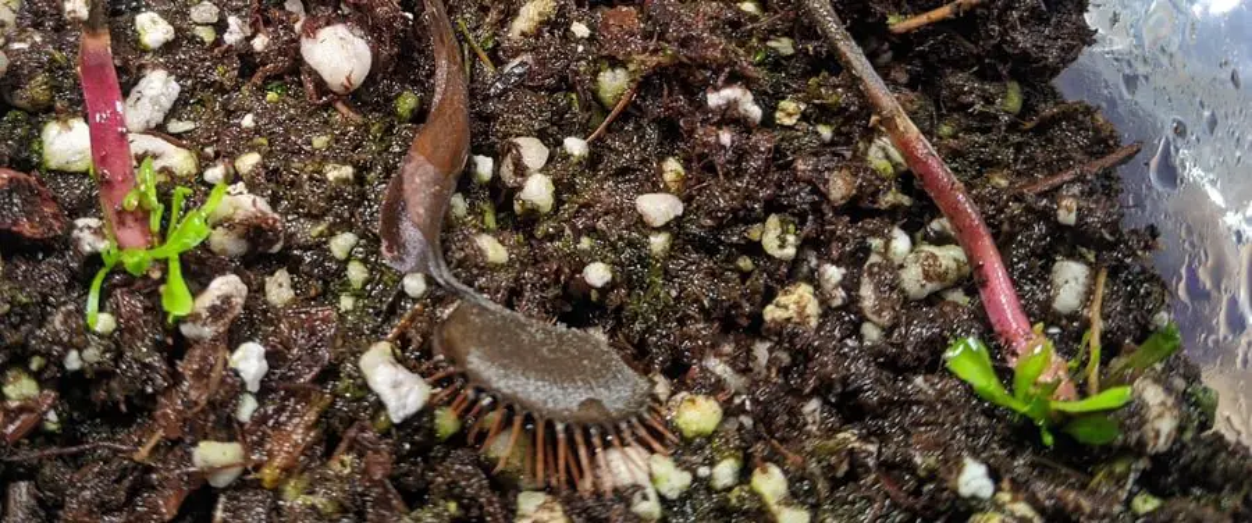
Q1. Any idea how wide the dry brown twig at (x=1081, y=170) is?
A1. 1 millimetre

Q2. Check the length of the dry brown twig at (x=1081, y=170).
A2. 13 millimetres

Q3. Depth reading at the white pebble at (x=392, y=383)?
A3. 105 millimetres

